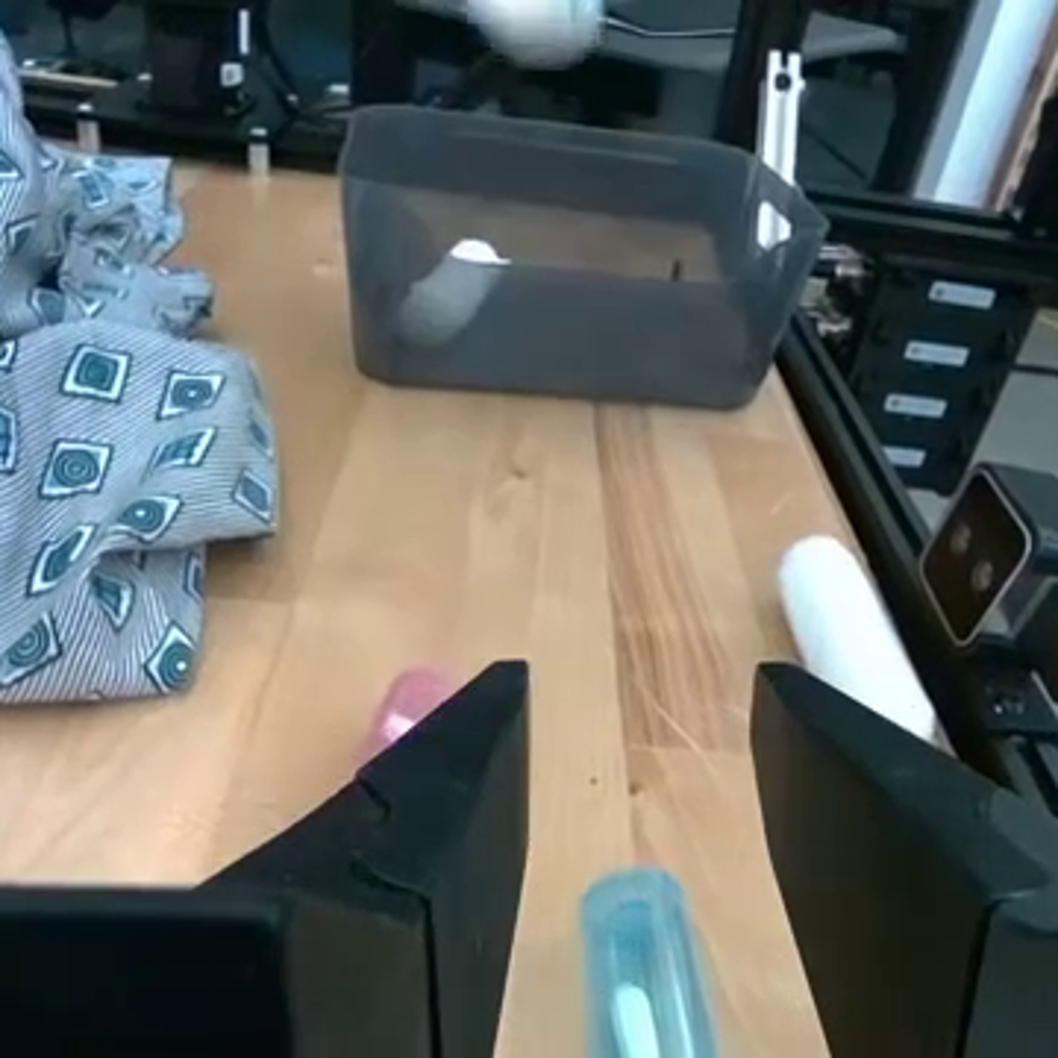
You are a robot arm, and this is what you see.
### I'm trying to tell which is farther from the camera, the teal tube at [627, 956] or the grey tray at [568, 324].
the grey tray

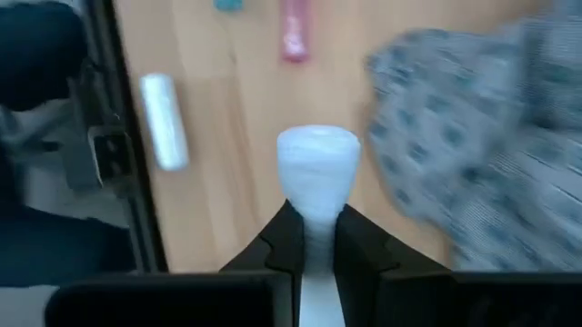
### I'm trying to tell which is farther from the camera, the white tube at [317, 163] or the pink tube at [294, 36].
the pink tube

